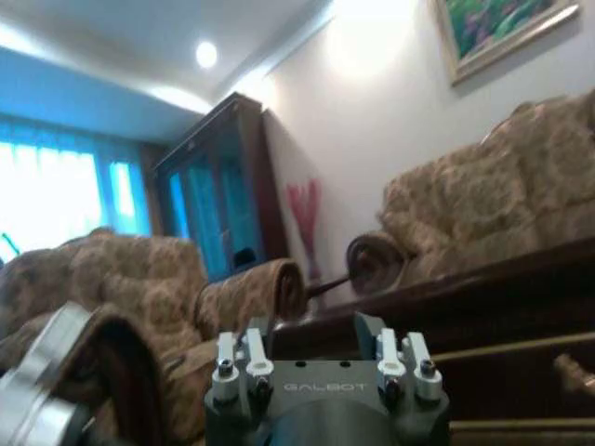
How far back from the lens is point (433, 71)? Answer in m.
approximately 2.387m

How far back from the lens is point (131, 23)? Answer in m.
approximately 2.604m

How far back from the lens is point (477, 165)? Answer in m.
approximately 1.900m

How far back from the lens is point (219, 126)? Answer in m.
approximately 3.102m

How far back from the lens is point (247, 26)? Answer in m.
approximately 2.962m

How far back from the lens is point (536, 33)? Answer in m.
approximately 2.034m

